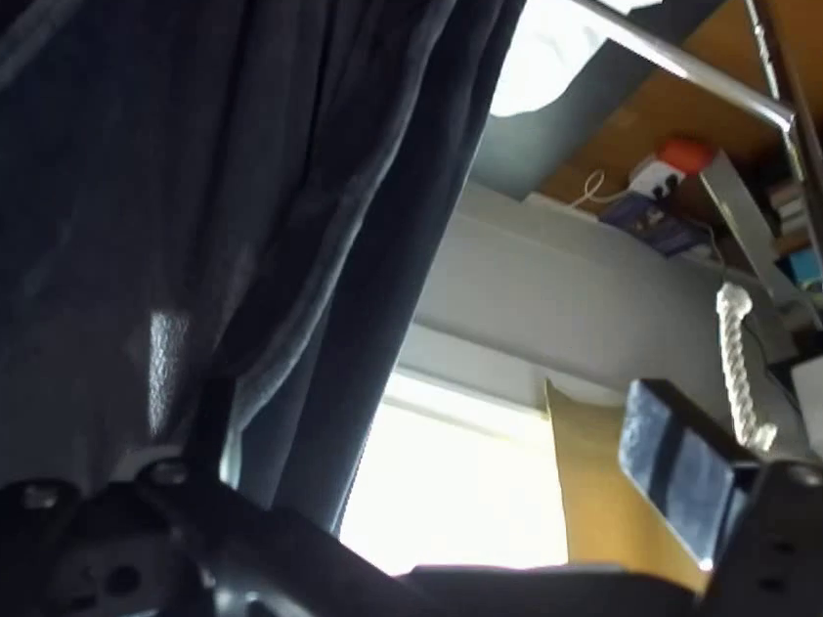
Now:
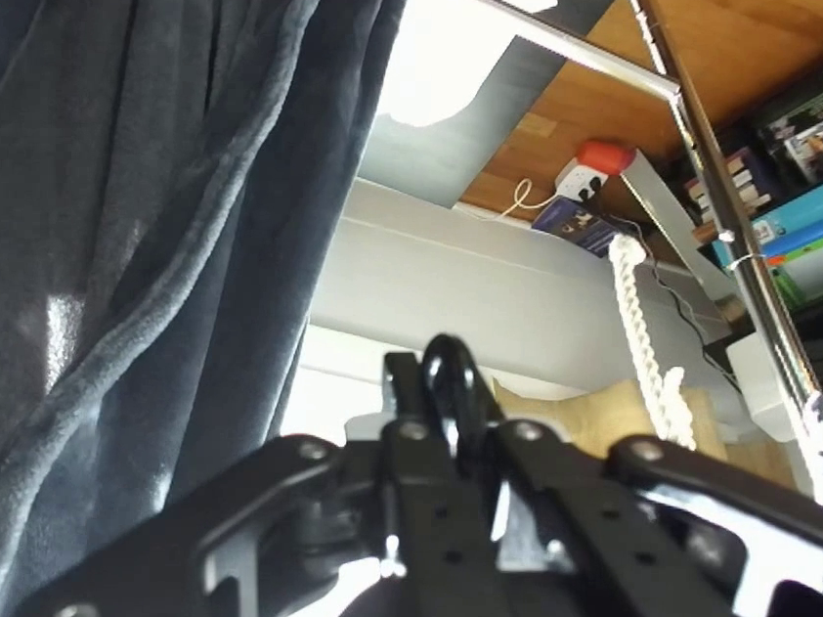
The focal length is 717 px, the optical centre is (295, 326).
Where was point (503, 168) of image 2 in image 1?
[578, 159]
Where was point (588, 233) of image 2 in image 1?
[658, 231]
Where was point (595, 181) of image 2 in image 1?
[672, 179]
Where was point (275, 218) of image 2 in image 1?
[378, 247]
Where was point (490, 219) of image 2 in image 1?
[558, 210]
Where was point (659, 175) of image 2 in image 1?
[741, 178]
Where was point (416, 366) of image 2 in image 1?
moved
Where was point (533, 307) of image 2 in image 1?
[592, 304]
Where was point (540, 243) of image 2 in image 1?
[605, 238]
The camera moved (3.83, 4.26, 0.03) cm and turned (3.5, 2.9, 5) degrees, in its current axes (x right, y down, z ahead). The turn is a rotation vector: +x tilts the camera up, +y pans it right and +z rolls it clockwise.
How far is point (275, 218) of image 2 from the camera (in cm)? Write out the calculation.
Same point in image 1: (378, 247)
Lens distortion: small
Corrected for the turn = (378, 247) rotated by (-3.5, -2.9, -5) degrees = (336, 286)
Shift in y = 286 - 218 = 68 px
Pixels from centre = 286 - 326 = -40 px
Depth = (focal length * move down - pixels from centre * move ahead) / shift = (717 * 4.26 - (-40) * 0.03) / 68 = (3054.42 - (-1.2)) / 68 = 3055.62 / 68 = 44.9 cm
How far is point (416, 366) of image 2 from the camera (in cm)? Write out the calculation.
Same point in image 1: it moved, so can't triangulate
Depth: about 16.0 cm
